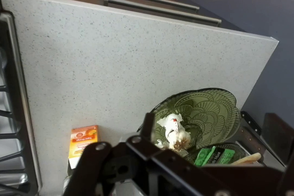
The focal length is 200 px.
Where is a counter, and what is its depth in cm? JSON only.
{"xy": [103, 67], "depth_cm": 47.5}
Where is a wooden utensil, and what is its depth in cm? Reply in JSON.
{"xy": [246, 159], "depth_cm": 47.1}
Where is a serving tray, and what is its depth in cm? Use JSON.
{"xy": [221, 109], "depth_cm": 53.0}
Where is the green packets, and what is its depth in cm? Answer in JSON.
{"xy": [203, 156], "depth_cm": 40.7}
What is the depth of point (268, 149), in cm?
61.5
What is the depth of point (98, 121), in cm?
56.0
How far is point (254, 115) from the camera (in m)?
0.684
